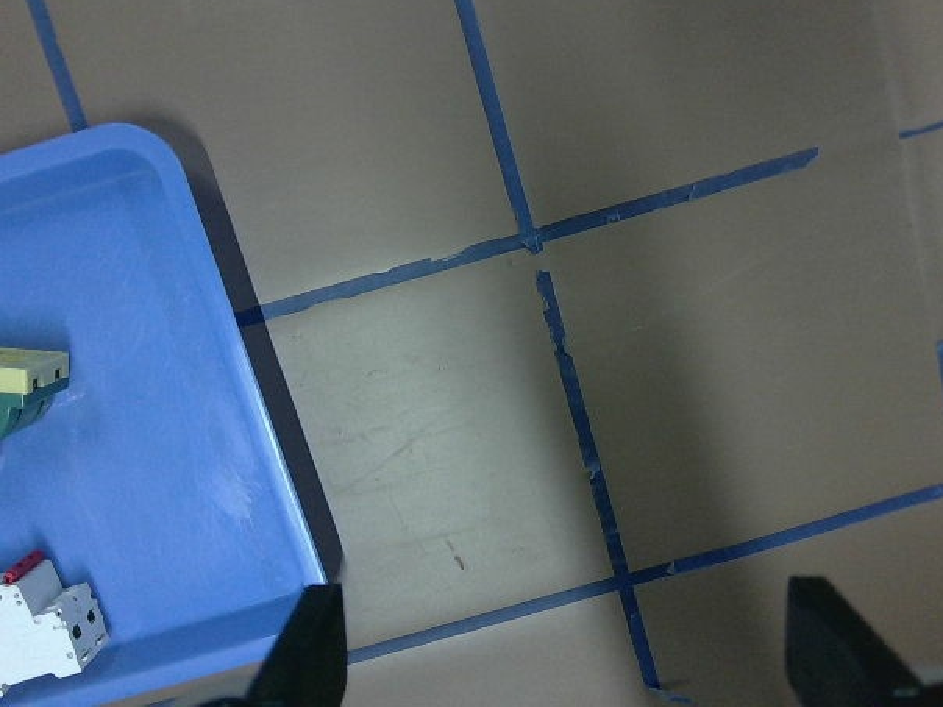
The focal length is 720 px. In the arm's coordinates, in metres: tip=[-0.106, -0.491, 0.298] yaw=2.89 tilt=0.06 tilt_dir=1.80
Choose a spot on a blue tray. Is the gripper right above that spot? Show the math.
Blue tray: pixel (150, 484)
Where the gripper would land: (510, 350)
Error right in the picture: about -0.233 m
Error up in the picture: about -0.083 m
Picture right, in the arm's axes = (cos(yaw), sin(yaw)) = (cos(2.89), sin(2.89)) = (-0.969, 0.249)
Picture up, in the arm's axes = (-sin(yaw), cos(yaw)) = (-0.249, -0.969)
Move = error right * picture right + error up * picture up = -0.233 * (-0.969, 0.249) + (-0.083) * (-0.249, -0.969) = (0.246, 0.022) m
Target = tip + move = (-0.106, -0.491) + (0.246, 0.022) = (0.140, -0.469) m
Length of the move = sqrt(0.246^2 + 0.022^2) = 0.247 m
Lined up (within 0.02 m)? 0.247 >= 0.02, so no
